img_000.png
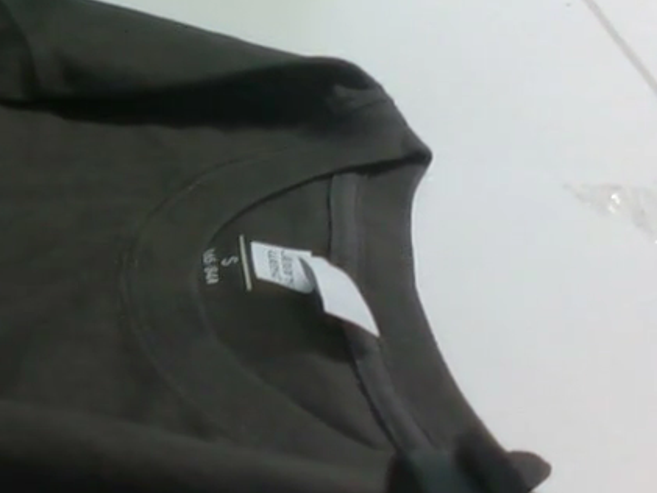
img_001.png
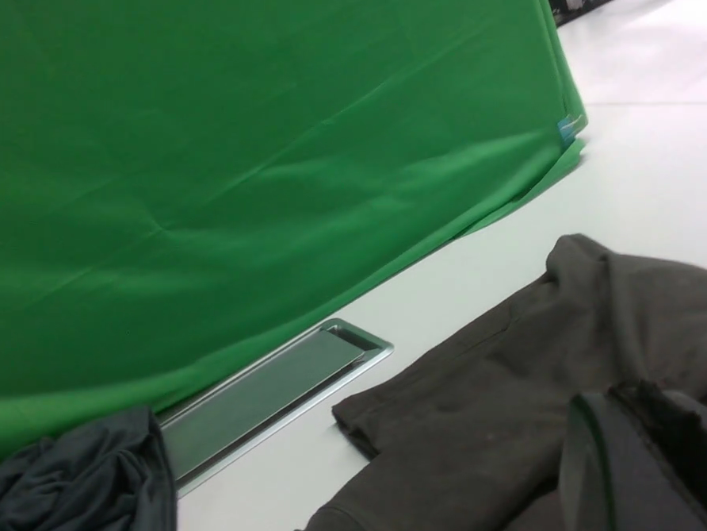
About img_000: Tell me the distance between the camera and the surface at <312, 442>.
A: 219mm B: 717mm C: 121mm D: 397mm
D

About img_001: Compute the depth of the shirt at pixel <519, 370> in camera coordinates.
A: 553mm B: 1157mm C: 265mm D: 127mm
A

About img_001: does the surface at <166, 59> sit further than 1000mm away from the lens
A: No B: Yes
A

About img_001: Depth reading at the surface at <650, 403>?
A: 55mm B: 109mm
B

